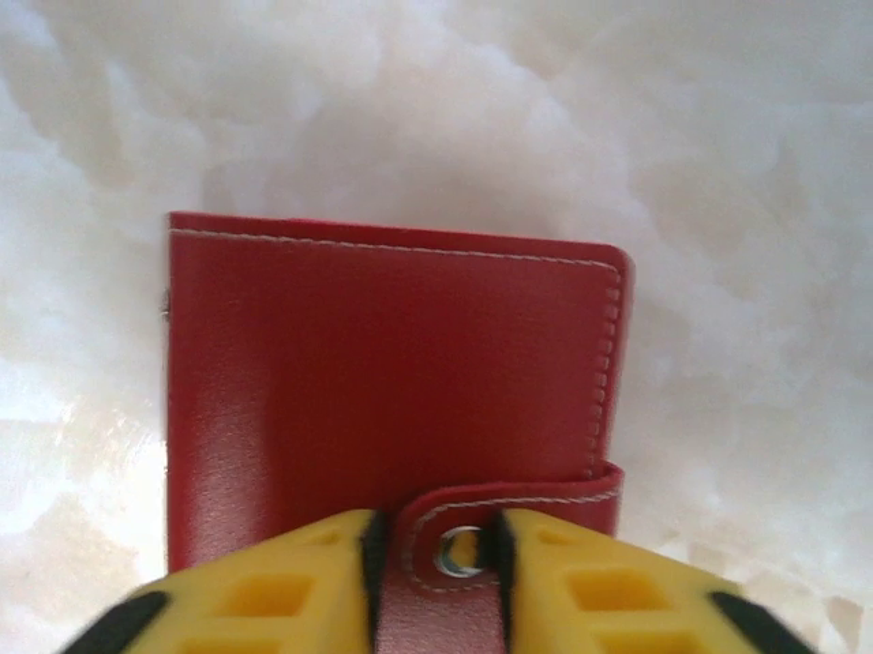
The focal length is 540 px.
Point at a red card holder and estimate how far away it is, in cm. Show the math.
Position in the image: (423, 375)
Edges: (168, 425), (605, 453)
Apparent size = sqrt((605 - 168)**2 + (453 - 425)**2) = 438 px
Physical size ~ 7.3 cm
Depth = focal length * physical size / apparent size = 540 * 7.3 / 438 = 9.0 cm
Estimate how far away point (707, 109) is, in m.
0.101
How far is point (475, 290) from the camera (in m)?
0.085
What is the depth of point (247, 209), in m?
0.099
